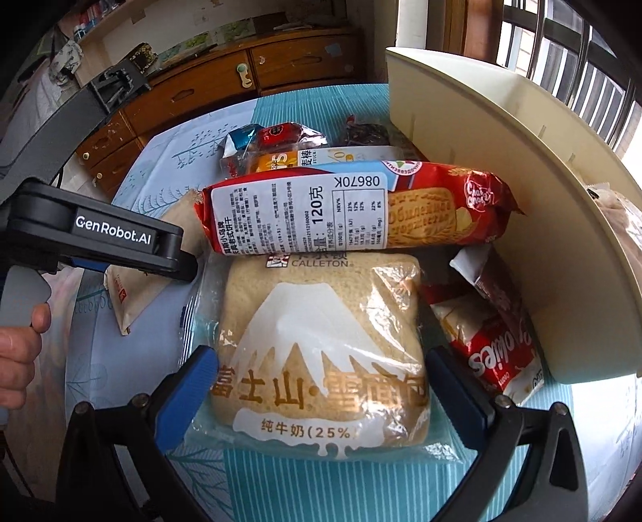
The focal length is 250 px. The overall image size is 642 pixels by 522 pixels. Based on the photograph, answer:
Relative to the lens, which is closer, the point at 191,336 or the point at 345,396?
the point at 345,396

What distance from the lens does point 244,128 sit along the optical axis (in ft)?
0.652

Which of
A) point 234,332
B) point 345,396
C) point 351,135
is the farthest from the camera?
point 351,135

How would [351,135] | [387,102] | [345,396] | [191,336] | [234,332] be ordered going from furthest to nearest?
[387,102] > [351,135] > [191,336] > [234,332] > [345,396]

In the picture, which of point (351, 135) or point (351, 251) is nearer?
point (351, 251)

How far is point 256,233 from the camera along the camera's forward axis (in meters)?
0.109

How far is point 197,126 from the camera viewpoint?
0.919ft

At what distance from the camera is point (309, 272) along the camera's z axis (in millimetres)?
113

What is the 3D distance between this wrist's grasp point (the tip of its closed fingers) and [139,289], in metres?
0.137

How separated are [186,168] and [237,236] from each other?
190 mm

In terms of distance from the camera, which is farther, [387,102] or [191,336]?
[387,102]

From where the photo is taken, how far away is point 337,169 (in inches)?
3.87

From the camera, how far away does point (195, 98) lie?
1.863 ft

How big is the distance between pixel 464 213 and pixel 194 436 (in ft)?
0.616

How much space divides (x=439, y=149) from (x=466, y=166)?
34 mm

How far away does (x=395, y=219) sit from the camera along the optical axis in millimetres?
104

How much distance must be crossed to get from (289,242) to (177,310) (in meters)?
0.099

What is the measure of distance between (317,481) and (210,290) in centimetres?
12.6

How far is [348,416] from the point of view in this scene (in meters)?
0.080

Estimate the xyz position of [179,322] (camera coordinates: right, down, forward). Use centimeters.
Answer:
(-9.4, 3.0, 14.2)

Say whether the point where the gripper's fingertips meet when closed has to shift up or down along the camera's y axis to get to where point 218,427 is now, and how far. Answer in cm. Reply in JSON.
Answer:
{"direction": "down", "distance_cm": 3.0}

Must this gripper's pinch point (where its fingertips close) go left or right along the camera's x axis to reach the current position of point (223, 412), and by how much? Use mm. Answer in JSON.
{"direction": "left", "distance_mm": 43}

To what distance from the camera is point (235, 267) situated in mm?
122

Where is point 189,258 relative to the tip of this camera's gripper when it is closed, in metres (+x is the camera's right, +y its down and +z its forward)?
(-0.086, -0.048, 0.013)

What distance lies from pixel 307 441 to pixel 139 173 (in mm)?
360

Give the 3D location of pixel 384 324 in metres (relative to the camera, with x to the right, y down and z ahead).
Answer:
(0.027, 0.021, 0.103)

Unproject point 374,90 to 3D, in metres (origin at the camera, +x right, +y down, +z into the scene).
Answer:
(0.077, -0.273, 0.278)
